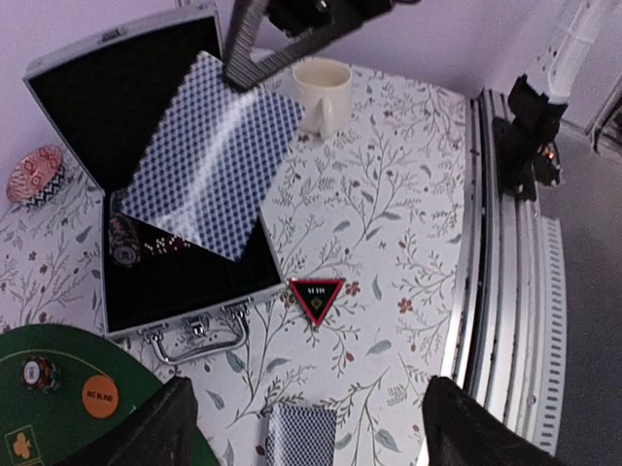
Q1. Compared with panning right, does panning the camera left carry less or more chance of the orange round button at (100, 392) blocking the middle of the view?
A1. More.

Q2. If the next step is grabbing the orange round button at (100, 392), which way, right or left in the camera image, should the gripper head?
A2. Left.

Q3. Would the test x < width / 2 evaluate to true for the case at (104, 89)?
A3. Yes.

